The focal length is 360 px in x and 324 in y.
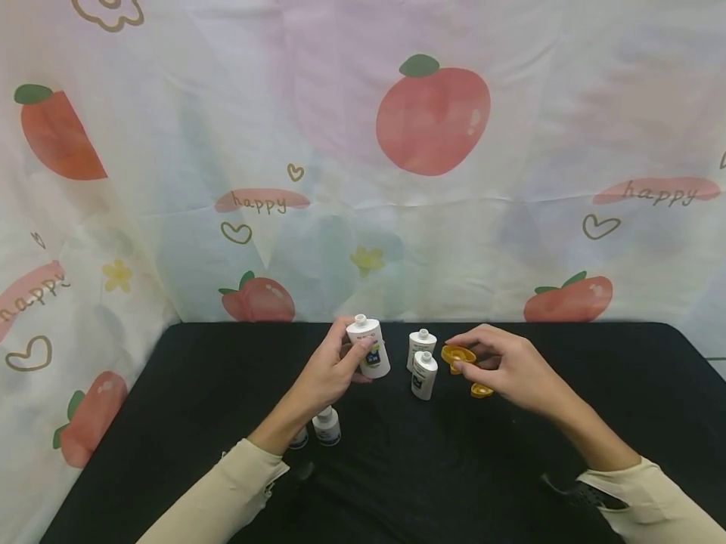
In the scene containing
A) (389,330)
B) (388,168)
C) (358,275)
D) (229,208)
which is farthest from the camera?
(389,330)

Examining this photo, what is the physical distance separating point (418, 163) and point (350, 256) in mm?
210

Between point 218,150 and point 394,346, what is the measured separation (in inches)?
18.90

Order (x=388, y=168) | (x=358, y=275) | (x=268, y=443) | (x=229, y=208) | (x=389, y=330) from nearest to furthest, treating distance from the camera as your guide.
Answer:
(x=268, y=443)
(x=388, y=168)
(x=229, y=208)
(x=358, y=275)
(x=389, y=330)

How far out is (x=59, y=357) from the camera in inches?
18.95

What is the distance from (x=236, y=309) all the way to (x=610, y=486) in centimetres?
63.4

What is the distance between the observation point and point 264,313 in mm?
750

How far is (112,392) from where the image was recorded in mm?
587

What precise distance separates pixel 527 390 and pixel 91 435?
628mm

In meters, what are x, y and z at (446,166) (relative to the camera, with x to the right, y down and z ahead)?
(0.119, -0.169, 0.534)

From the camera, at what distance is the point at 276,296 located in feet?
2.394

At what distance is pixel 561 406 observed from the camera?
0.398m

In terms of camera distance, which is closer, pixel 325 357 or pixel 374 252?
pixel 325 357

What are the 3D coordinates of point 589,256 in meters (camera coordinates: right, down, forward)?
(0.382, -0.028, 0.646)

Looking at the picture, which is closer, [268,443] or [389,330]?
[268,443]

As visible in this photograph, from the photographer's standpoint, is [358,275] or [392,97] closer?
[392,97]

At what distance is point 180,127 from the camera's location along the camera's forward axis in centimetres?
50.9

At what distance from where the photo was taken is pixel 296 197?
1.924 ft

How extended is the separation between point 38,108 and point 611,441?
0.859 m

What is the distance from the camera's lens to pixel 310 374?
0.436m

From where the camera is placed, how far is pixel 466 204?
577mm

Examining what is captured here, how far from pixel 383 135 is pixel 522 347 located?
34.7cm

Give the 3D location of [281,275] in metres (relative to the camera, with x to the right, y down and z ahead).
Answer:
(-0.157, 0.008, 0.694)
